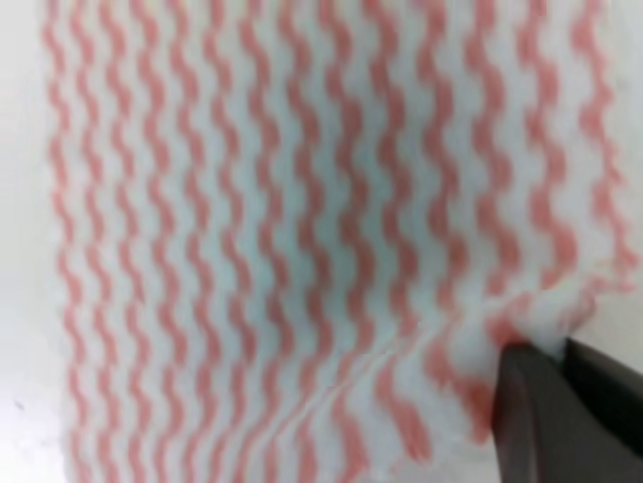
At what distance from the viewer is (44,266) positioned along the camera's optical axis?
0.751ft

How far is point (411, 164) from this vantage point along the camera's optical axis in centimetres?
16.2

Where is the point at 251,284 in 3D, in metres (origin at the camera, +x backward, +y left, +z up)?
(-0.197, 0.019, -0.008)

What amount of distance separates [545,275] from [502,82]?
0.177 ft

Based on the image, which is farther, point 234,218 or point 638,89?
point 234,218

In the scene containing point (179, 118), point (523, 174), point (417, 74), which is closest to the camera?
point (523, 174)

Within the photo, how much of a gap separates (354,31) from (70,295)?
135 millimetres

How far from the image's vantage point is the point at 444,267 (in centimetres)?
15.7

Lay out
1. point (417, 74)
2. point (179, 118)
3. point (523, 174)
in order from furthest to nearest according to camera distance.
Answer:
point (179, 118) → point (417, 74) → point (523, 174)

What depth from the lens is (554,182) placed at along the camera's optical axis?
148mm

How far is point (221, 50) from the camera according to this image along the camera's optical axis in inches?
7.88

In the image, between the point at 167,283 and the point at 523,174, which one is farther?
the point at 167,283

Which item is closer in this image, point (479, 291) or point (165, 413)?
point (479, 291)

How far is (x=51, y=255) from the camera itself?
0.23m

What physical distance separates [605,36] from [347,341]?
105 mm

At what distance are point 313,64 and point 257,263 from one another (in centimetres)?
6.4

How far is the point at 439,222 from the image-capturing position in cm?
15.8

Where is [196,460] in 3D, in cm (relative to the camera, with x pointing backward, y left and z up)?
(-18.3, 3.4, -6.0)

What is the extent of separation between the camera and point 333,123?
186 millimetres

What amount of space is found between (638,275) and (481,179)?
0.04m

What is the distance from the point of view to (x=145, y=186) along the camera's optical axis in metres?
0.21

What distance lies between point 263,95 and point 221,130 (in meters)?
0.02

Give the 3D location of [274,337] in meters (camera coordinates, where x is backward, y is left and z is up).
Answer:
(-0.182, 0.011, -0.023)
